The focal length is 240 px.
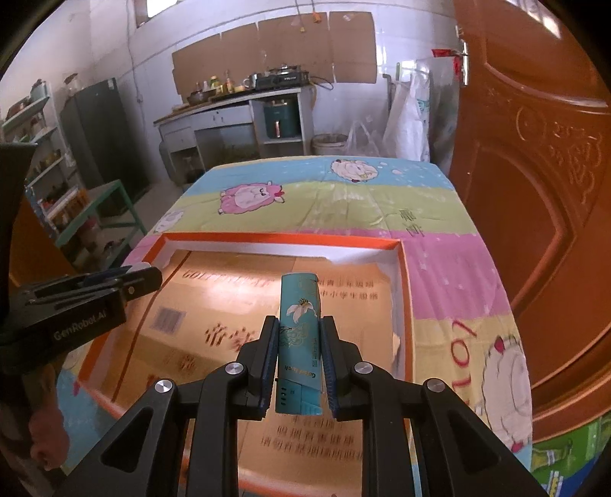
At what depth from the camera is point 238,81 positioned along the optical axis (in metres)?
1.52

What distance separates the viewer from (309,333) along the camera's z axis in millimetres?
114

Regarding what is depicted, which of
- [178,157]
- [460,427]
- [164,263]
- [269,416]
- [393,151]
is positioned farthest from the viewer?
[178,157]

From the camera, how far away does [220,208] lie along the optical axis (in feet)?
1.22

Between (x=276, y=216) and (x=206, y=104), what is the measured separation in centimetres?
152.2

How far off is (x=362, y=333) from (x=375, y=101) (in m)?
1.92

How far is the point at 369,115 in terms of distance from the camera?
1.57 meters

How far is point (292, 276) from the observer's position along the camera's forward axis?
0.461 feet

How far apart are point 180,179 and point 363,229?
2055 millimetres

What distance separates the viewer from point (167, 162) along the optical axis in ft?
5.98

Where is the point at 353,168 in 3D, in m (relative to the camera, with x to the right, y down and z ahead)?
(0.099, -0.181, 0.423)

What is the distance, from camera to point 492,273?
21.5 cm

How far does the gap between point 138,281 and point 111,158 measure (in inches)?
103.31

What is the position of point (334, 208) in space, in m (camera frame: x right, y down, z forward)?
(0.047, -0.075, 0.327)

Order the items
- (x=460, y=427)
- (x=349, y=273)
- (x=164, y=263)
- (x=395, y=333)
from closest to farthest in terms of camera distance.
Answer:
(x=460, y=427) < (x=395, y=333) < (x=349, y=273) < (x=164, y=263)

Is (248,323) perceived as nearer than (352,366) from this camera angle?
No

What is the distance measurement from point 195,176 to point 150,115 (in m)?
1.09

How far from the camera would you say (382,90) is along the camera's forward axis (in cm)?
140.5

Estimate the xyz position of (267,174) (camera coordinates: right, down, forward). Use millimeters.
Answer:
(-67, -175, 445)

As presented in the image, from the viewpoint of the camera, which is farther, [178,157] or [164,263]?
[178,157]

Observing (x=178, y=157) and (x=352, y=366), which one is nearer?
(x=352, y=366)

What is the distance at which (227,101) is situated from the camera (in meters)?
1.23

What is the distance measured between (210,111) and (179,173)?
27.77 inches
